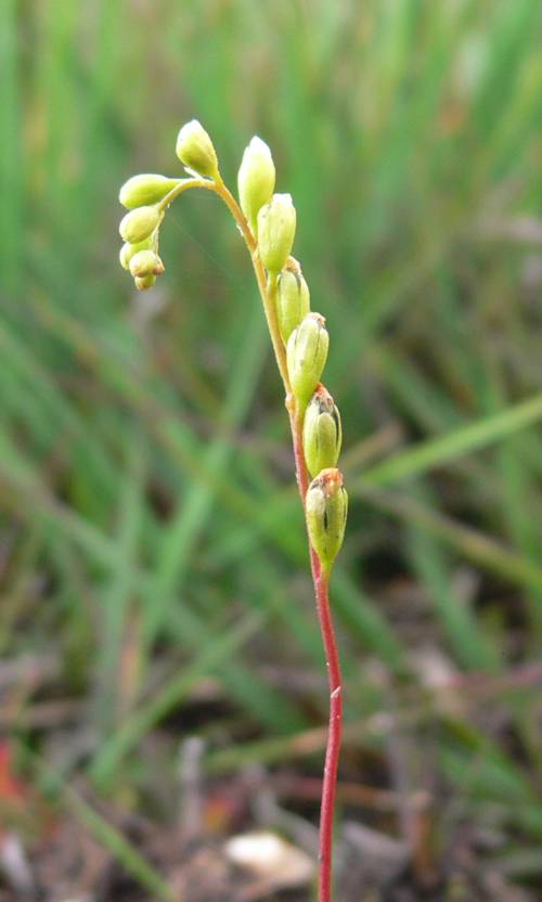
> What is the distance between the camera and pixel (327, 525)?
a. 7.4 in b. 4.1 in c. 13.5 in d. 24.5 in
b.
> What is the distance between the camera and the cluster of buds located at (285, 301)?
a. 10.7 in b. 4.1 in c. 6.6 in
b.
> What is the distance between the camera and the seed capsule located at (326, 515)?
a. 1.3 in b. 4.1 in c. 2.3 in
b.
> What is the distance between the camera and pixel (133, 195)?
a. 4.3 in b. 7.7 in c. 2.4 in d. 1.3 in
a.
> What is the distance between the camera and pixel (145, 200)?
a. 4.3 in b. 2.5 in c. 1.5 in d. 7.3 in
a.
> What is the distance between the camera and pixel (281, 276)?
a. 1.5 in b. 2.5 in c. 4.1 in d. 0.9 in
c.
